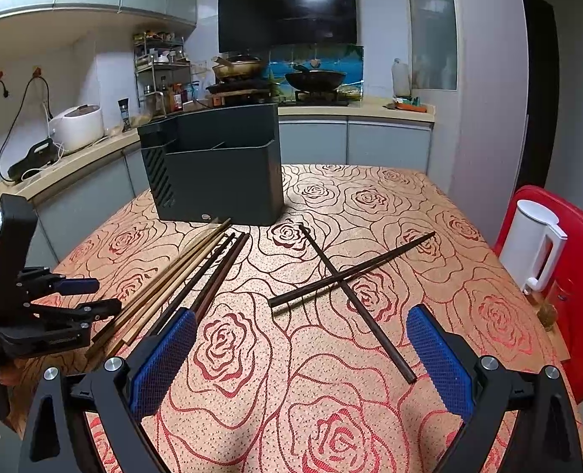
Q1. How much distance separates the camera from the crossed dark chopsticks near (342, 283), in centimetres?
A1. 25.1

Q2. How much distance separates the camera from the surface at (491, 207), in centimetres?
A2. 81.1

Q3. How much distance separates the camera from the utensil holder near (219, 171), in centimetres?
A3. 33.3

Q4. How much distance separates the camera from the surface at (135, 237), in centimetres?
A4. 36.0

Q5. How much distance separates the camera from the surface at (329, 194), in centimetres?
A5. 44.8

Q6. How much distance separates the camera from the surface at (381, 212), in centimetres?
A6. 38.7

